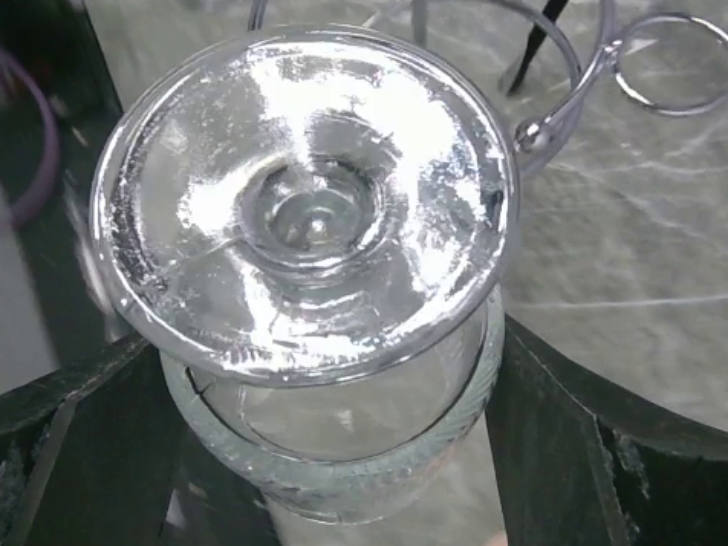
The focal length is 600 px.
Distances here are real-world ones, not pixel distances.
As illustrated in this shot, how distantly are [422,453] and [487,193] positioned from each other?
0.048 metres

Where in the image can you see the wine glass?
(303, 202)

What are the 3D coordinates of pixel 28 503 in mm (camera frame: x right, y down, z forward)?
(-40, 27, 71)

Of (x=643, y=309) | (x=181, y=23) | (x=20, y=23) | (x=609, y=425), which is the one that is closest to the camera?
(x=609, y=425)

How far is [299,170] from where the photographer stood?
96 mm

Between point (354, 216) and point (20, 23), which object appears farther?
point (20, 23)

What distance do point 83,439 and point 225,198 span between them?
0.133 feet

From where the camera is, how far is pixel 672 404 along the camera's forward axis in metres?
0.428

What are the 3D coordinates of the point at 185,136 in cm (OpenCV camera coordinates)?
(-2.9, -2.2, 9.7)

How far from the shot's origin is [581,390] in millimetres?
92

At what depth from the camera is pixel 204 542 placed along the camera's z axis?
437 millimetres

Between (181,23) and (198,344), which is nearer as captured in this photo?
(198,344)

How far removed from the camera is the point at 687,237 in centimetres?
45.0

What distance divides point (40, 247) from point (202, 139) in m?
0.468

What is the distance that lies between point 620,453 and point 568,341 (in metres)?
0.399

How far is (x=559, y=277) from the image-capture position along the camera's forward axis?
45.3 centimetres

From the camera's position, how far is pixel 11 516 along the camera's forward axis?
0.068 metres

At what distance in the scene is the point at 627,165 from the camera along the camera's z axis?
46.5cm
